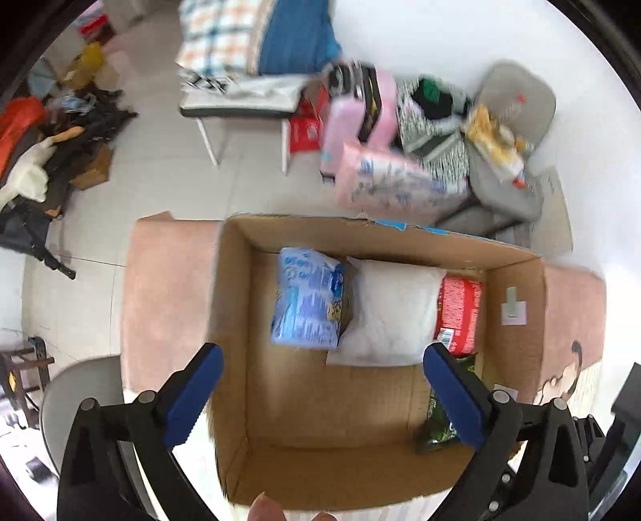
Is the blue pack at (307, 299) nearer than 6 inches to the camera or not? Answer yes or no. No
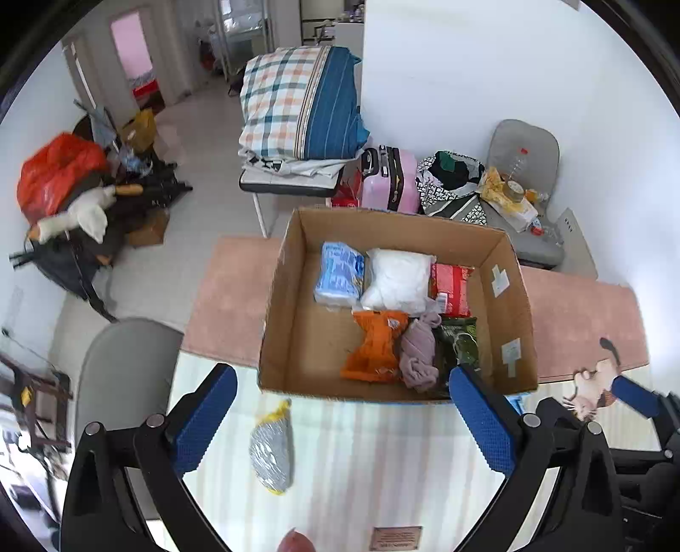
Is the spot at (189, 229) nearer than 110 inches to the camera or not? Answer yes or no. Yes
